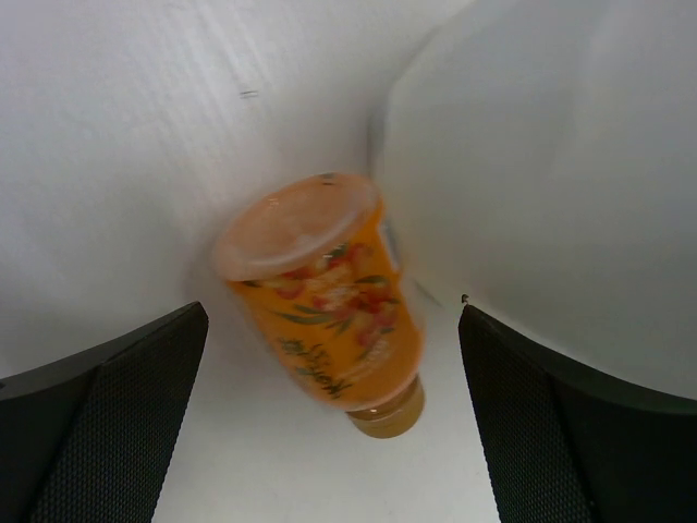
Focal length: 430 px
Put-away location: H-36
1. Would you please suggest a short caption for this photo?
Orange bottle between gripper fingers
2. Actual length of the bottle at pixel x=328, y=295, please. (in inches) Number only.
3.6
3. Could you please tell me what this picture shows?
An orange bottle with a plant-patterned label lies on a pale surface beside a large whitish object, with two dark gripper fingers at the lower edges.
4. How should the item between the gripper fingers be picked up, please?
Gently, around its middle, without squeezing hard
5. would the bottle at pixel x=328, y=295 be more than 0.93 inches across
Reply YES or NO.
YES
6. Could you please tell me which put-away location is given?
H-36
